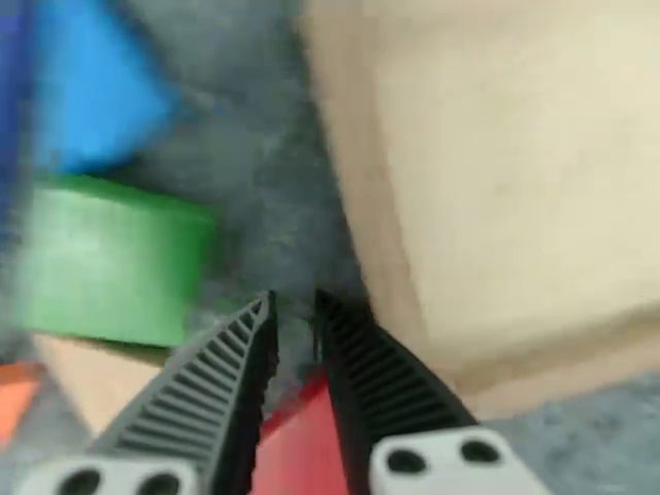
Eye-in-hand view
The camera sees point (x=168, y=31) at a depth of 10.3 centimeters.
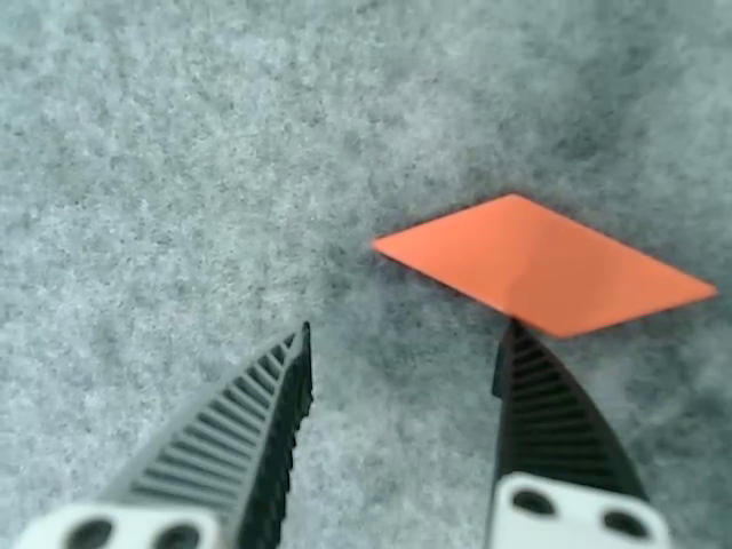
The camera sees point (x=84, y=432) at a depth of 14.4 centimeters.
